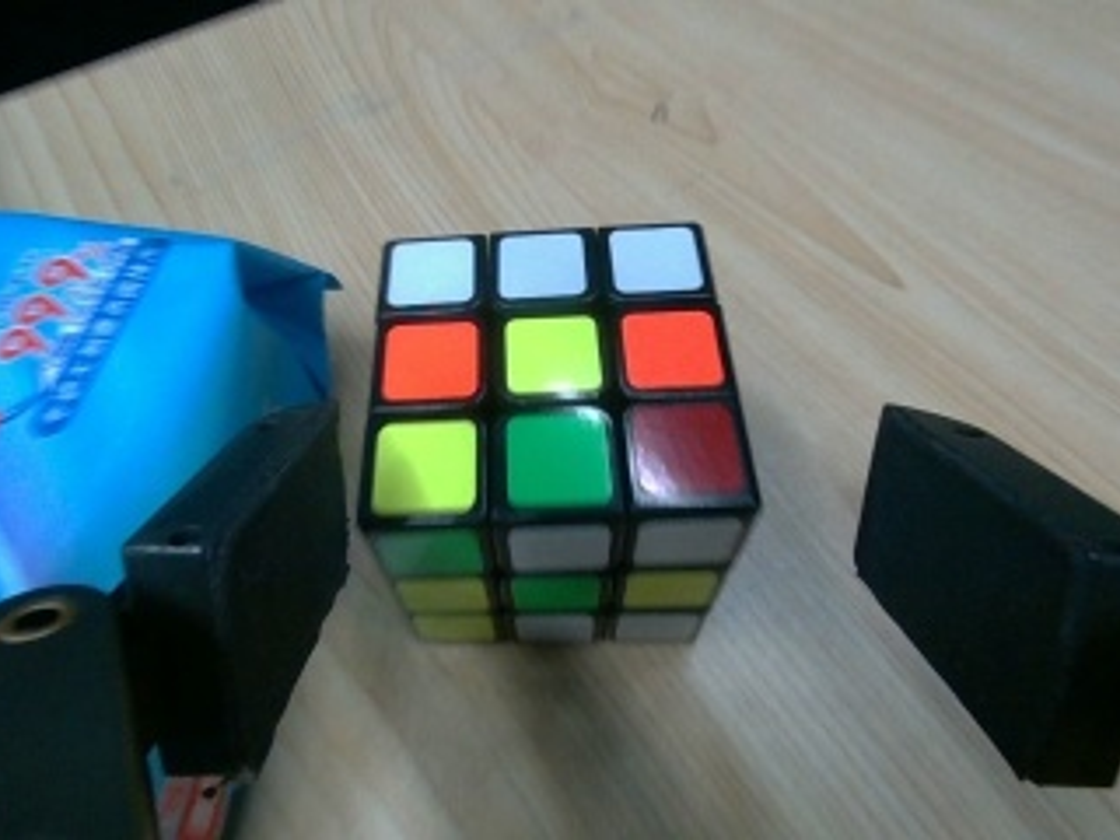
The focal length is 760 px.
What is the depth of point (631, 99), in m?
0.242
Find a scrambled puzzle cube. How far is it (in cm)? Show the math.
Position in the image: (558, 428)
Edges: (369, 432), (743, 432)
Span in pixels = 743 - 369 = 374 px
Real span: about 4.8 cm
Distance from the camera = focal length * real span / span in pixels = 760 * 4.8 / 374 = 9.8 cm
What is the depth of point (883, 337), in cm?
18.5
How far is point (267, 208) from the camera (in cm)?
22.2
